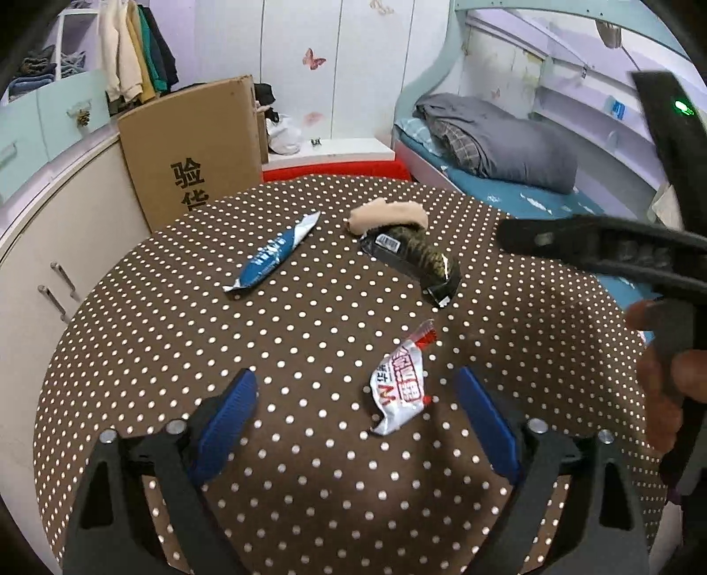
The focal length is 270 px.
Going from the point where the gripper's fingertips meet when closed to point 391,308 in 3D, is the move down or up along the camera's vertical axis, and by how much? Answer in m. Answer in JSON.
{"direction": "up", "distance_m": 0.026}

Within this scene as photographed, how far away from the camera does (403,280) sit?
0.195 meters

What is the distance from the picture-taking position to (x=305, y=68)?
3.422 feet

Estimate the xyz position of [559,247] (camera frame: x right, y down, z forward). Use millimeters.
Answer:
(85, -20, 90)

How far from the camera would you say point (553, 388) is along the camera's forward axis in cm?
13.9

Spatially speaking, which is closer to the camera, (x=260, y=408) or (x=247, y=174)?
(x=260, y=408)

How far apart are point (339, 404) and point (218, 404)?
0.222ft

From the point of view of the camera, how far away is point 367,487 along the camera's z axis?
0.343 ft

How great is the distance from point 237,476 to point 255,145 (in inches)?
36.25

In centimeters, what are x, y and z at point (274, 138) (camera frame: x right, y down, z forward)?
(-39.3, -75.7, 111.7)

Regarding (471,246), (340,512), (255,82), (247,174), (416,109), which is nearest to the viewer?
(340,512)

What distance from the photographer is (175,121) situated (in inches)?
21.64

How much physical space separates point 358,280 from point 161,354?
0.147 m

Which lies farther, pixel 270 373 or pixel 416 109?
pixel 416 109

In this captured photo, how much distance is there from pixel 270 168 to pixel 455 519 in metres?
1.339

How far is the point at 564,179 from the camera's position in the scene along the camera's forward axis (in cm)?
108.8

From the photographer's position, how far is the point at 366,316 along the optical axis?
0.173m

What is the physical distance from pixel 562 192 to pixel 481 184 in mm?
675

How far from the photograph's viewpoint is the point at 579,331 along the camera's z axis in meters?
0.170

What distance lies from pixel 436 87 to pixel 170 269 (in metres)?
1.747

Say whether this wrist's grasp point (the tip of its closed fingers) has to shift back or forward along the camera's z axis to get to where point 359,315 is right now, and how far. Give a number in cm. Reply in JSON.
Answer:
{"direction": "forward", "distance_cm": 4.2}

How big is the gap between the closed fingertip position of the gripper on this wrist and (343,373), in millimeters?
19

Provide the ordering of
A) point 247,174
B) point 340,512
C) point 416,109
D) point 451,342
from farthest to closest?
1. point 416,109
2. point 247,174
3. point 451,342
4. point 340,512

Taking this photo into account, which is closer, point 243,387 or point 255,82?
point 243,387

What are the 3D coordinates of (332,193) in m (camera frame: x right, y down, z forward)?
(-0.025, -0.108, 0.275)

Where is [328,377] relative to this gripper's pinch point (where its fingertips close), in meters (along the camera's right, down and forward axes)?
(-0.015, 0.010, 0.013)

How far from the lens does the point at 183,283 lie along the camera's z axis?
182 mm
